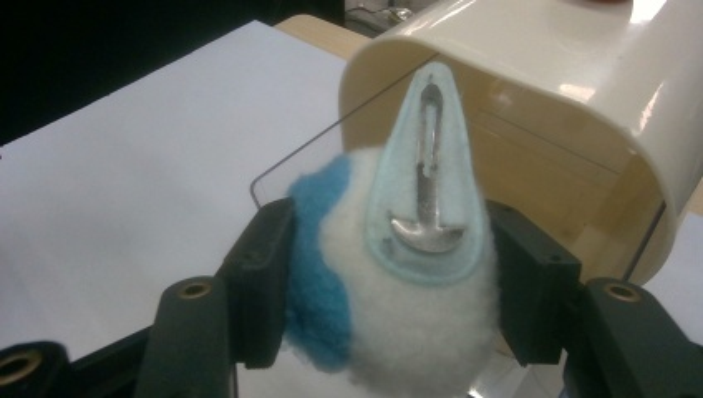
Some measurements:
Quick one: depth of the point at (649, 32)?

11 centimetres

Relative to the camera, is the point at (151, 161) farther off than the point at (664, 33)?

yes

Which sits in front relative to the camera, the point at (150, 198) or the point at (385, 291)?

the point at (385, 291)

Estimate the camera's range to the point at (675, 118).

9 centimetres

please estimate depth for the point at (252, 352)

7 centimetres

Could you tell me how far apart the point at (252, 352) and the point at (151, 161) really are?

38 centimetres

